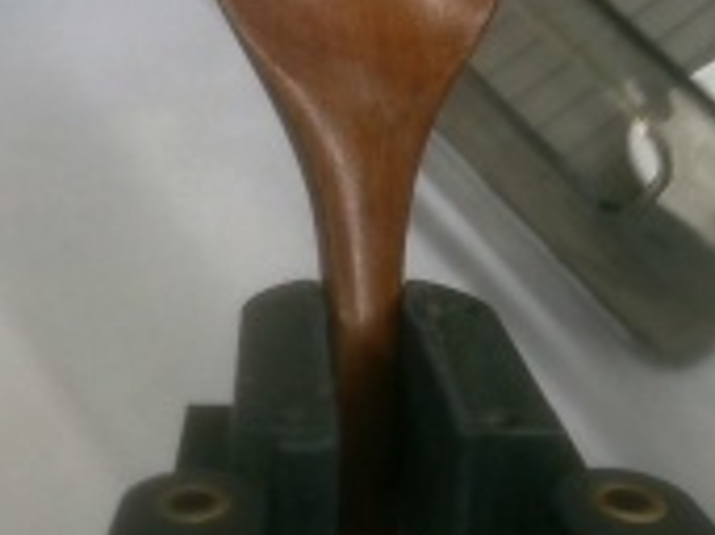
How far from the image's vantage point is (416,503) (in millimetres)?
83

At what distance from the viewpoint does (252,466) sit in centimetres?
7.1

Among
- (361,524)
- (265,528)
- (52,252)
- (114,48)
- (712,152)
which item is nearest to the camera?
(265,528)

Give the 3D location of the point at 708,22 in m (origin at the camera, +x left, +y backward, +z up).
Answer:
(-0.099, -0.268, 0.069)

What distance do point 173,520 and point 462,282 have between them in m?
0.170

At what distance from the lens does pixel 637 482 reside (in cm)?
7.2

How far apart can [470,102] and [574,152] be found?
3.2 cm

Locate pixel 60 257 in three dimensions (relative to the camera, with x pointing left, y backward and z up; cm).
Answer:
(7.3, -21.9, 0.3)

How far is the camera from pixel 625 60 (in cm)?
17.1

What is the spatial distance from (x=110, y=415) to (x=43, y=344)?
0.024 meters

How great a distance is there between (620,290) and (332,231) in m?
0.142

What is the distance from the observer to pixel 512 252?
0.767 feet

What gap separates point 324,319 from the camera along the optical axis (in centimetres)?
8.9

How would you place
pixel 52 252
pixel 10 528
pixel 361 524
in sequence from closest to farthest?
pixel 361 524 → pixel 10 528 → pixel 52 252

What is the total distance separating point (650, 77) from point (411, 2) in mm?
93

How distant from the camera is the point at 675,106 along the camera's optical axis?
6.64 inches

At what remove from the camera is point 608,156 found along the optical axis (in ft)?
0.632

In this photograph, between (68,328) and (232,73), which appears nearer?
(68,328)

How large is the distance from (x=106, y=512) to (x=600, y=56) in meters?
0.139

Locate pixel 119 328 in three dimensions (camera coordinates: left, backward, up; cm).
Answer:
(5.7, -21.4, -1.5)

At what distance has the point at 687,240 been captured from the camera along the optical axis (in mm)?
189

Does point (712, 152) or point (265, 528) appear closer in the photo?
point (265, 528)

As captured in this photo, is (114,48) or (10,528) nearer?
(10,528)
